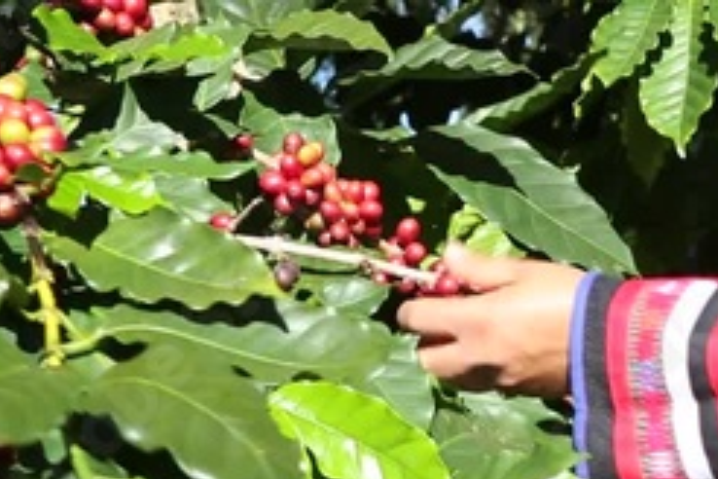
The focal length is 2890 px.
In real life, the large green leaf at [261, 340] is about 0.15 m long.
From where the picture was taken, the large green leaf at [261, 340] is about 1.45 m away.
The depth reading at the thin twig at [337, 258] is 1.59 m.
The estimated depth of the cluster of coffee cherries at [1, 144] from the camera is 1.49 m.
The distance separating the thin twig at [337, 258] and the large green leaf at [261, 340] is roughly 0.15 m.
